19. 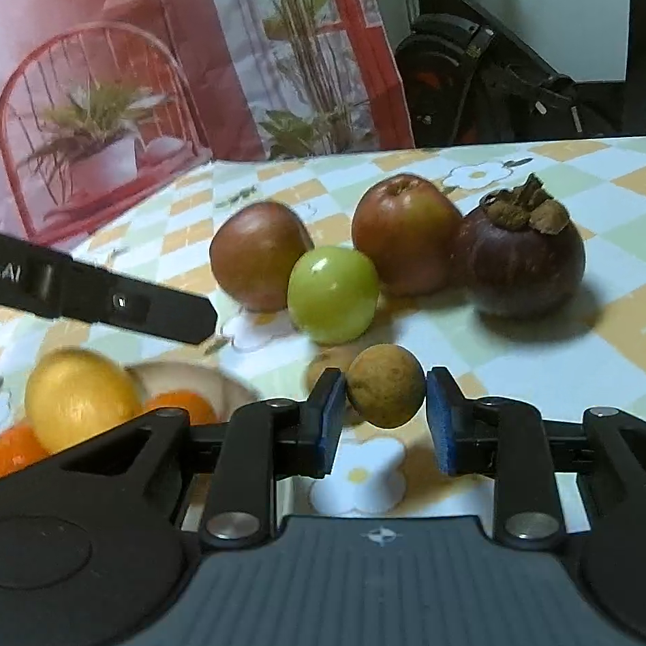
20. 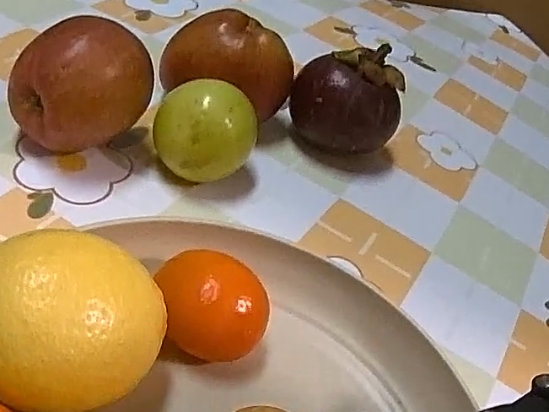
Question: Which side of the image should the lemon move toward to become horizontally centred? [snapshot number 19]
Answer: right

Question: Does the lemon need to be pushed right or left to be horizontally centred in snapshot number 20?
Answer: right

